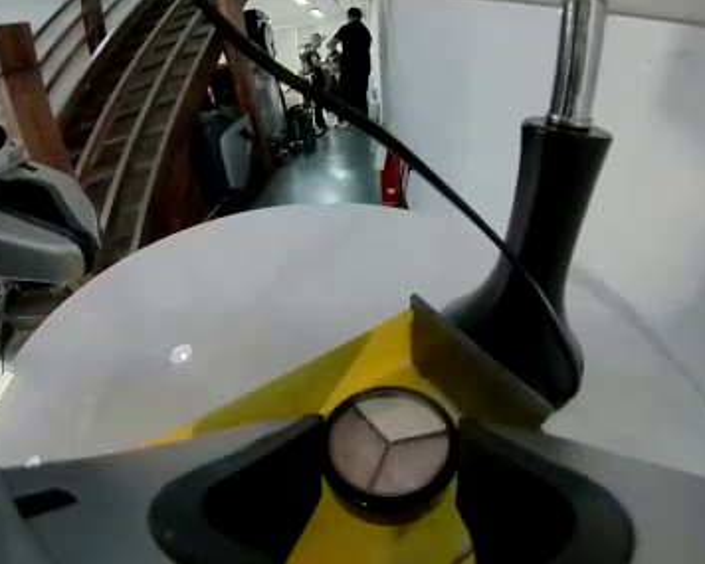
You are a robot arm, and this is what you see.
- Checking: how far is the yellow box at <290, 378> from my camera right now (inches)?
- It's roughly 5.2 in from the lens.
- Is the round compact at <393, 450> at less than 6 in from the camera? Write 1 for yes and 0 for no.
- 1
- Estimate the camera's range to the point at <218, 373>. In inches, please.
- Estimated at 7.5 in.
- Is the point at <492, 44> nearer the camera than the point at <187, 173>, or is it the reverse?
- The point at <492, 44> is nearer the lens.
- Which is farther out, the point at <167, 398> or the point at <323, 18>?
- I think the point at <323, 18>.
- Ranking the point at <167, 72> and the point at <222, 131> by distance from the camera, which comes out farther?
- Farther: the point at <222, 131>
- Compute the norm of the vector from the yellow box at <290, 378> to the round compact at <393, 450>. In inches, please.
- I get 2.4 in.
